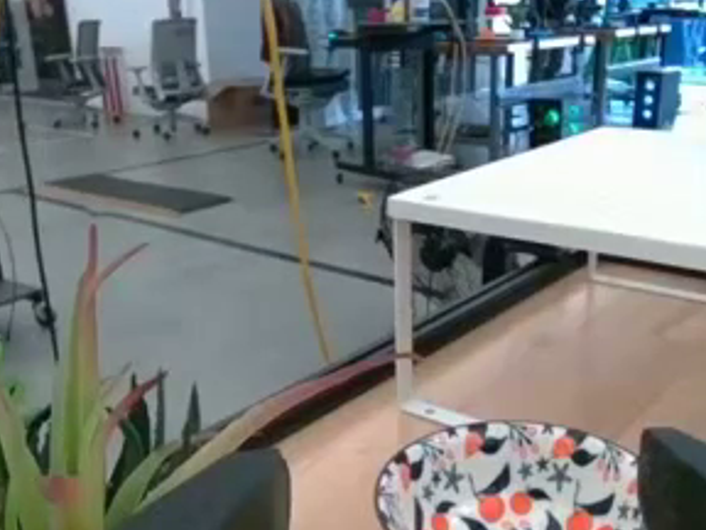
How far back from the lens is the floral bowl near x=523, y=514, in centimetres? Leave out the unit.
35.3

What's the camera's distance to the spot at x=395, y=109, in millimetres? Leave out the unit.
4701

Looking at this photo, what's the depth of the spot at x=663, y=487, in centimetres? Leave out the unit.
9.4

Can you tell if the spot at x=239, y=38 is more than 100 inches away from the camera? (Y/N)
Y

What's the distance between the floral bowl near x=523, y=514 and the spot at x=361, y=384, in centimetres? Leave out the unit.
18.9

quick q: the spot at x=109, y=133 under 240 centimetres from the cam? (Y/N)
N

